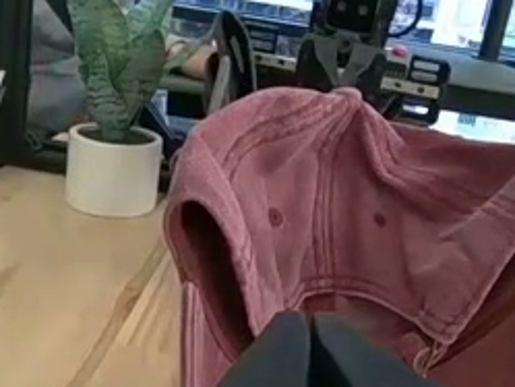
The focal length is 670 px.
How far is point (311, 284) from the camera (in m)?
0.319
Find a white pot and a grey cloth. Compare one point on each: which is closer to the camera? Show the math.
White pot: pixel (112, 170), depth ≈ 65.8 cm
Grey cloth: pixel (48, 58), depth ≈ 79.4 cm
Depths: 65.8 < 79.4
Answer: white pot
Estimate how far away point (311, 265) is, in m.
0.321
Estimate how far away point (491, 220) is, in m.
0.297
